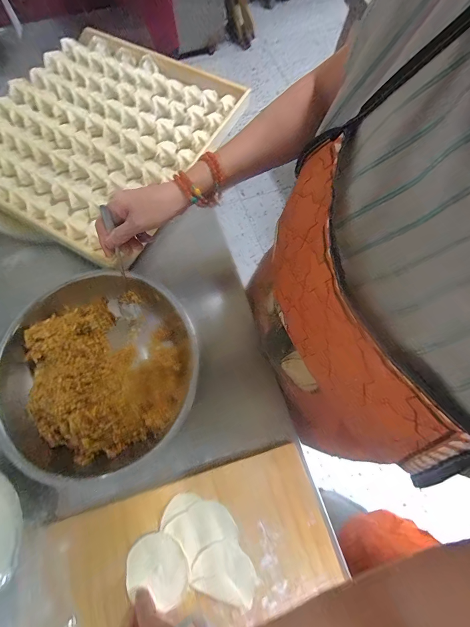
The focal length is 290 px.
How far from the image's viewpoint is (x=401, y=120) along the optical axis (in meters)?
0.17

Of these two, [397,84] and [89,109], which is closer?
[397,84]

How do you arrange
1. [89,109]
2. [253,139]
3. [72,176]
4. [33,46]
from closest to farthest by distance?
[253,139] < [72,176] < [89,109] < [33,46]

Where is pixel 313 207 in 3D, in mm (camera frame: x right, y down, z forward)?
(63, -90, 235)

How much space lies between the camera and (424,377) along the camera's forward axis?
177 mm

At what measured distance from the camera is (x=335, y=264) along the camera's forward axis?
19.4 cm

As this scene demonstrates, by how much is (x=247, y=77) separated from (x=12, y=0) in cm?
166.3

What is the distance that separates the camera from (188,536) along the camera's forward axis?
41.8 cm

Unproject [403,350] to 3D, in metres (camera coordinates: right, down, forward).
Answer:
(0.094, 0.018, 0.177)

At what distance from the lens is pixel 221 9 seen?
1.82 meters

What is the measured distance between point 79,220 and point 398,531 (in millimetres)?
914

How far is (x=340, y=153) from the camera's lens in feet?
0.69

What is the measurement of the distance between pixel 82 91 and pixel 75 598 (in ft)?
2.89

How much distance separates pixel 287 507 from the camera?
45.0 centimetres

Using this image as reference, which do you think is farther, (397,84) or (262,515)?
(262,515)

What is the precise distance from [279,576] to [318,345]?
1.164ft

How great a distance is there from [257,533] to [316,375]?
0.961 ft

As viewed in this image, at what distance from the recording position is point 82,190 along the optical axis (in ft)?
1.65

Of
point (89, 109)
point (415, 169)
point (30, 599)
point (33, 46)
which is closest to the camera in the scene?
point (415, 169)

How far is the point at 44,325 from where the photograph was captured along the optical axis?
0.43m

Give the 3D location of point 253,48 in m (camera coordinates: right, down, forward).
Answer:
(0.134, -1.987, 1.938)

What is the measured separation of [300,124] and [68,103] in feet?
1.80

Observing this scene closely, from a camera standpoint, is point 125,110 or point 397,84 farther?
point 125,110
